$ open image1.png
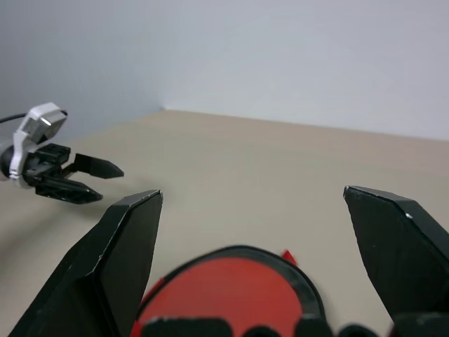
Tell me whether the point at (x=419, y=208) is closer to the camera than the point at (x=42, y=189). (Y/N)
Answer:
Y
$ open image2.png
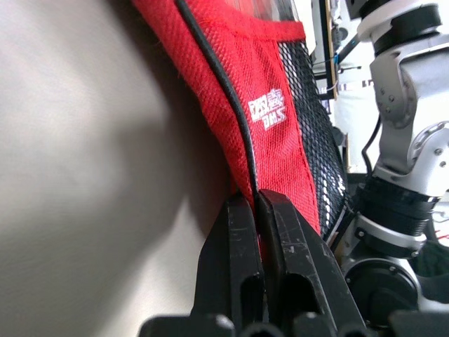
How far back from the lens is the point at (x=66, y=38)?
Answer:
81 mm
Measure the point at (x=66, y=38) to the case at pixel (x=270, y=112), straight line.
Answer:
93 mm
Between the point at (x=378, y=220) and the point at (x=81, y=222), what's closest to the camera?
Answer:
the point at (x=81, y=222)
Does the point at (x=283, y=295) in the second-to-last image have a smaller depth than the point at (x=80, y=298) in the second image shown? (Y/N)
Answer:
N
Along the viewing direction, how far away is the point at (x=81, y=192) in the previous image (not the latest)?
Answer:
366 mm
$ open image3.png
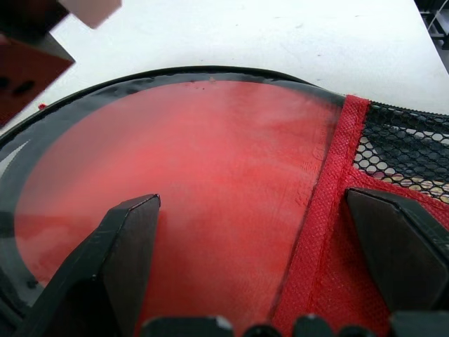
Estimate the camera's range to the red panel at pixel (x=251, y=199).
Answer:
111 mm
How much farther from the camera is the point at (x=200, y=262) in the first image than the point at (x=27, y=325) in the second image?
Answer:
217 mm
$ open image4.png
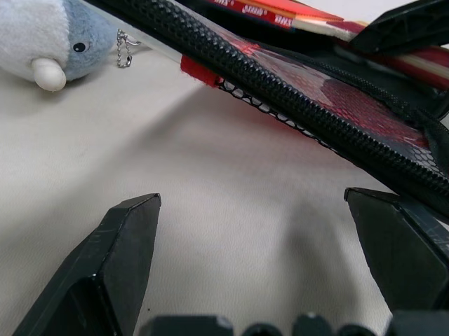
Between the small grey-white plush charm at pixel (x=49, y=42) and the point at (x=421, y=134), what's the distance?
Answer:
189 mm
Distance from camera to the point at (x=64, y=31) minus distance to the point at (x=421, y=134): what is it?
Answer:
40 mm
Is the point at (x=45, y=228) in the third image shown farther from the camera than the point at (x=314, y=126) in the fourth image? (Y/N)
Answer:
Y
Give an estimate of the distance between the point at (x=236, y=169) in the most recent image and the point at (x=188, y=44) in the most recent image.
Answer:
84 mm
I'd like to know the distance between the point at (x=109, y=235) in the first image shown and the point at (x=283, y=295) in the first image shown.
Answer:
222 mm
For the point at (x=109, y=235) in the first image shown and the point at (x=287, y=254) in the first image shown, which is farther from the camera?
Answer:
the point at (x=287, y=254) in the first image shown
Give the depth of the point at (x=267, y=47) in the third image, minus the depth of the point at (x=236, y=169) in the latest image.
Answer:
82 mm
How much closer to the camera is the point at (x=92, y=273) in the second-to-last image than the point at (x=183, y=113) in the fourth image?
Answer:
111 mm
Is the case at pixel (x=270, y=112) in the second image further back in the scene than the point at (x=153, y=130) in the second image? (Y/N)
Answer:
Y
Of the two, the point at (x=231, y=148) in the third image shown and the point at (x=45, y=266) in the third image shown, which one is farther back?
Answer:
the point at (x=231, y=148) in the third image shown
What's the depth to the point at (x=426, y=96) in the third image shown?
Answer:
164 mm
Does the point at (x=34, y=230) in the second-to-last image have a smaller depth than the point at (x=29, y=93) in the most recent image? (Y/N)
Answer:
Y
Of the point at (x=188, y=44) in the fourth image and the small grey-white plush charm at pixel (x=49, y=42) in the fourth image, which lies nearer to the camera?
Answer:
the point at (x=188, y=44) in the fourth image
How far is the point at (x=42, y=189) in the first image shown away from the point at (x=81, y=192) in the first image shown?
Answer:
51 mm
